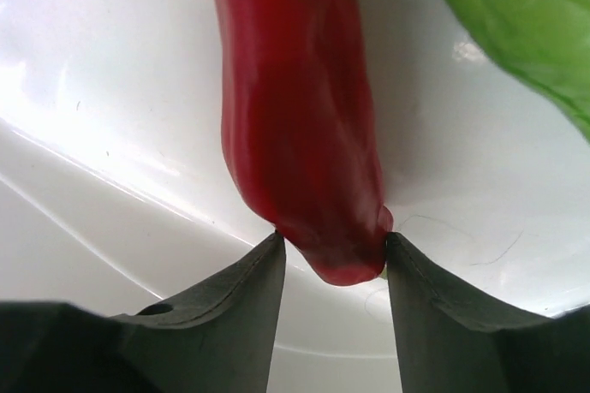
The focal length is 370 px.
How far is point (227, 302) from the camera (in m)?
0.08
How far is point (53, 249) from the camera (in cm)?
14.9
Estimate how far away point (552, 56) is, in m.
0.07
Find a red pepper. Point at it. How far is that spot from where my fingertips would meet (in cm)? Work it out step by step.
Where the fingertips would meet: at (320, 235), depth ≈ 14.9 cm
Red pepper: at (300, 149), depth ≈ 10.2 cm
Ahead = object depth - fingertip depth = 10.2 - 14.9 = -4.7 cm
Right of the fingertips ≈ -0.3 cm
Down from the fingertips ≈ -2.9 cm
Total distance = sqrt(ahead^2 + right^2 + down^2) = sqrt((-4.7)^2 + (-0.3)^2 + (-2.9)^2) = 5.5 cm
